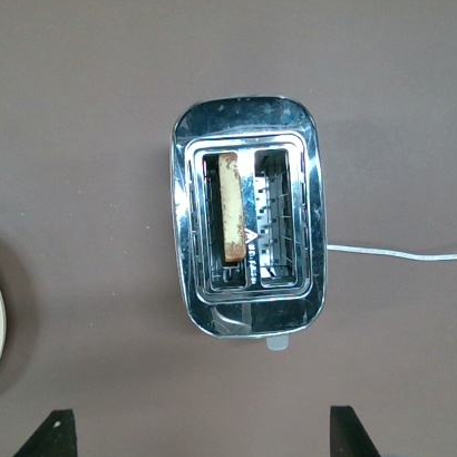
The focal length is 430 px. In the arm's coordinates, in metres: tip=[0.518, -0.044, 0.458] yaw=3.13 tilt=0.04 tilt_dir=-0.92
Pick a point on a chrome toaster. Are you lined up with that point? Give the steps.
Chrome toaster: at (246, 312)
Spot straight below the gripper: (225, 291)
Offset right in the picture ≈ 0.021 m
Offset up in the picture ≈ -0.022 m
Picture right, in the arm's axes = (cos(yaw), sin(yaw)) = (cos(3.13), sin(3.13)) = (-1.000, 0.012)
Picture up, in the arm's axes = (-sin(yaw), cos(yaw)) = (-0.012, -1.000)
Move = offset right × picture right + offset up × picture up = 0.021 × (-1.000, 0.012) + (-0.022) × (-0.012, -1.000) = (-0.021, 0.022) m
Goal = tip + move = (0.518, -0.044) + (-0.021, 0.022) = (0.497, -0.022) m
Length of the move = √((-0.021)² + 0.022²) = 0.030 m
Lined up (within 0.02 m)? 0.030 ≥ 0.02, so no
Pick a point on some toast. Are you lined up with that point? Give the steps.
Toast: at (230, 206)
Spot straight below the gripper: (225, 291)
Offset right in the picture ≈ 0.006 m
Offset up in the picture ≈ 0.087 m
Picture right, in the arm's axes = (cos(yaw), sin(yaw)) = (cos(3.13), sin(3.13)) = (-1.000, 0.012)
Picture up, in the arm's axes = (-sin(yaw), cos(yaw)) = (-0.012, -1.000)
Move = offset right × picture right + offset up × picture up = 0.006 × (-1.000, 0.012) + 0.087 × (-0.012, -1.000) = (-0.007, -0.087) m
Goal = tip + move = (0.518, -0.044) + (-0.007, -0.087) = (0.511, -0.131) m
Length of the move = √((-0.007)² + (-0.087)²) = 0.087 m
Lined up (within 0.02 m)? 0.087 ≥ 0.02, so no
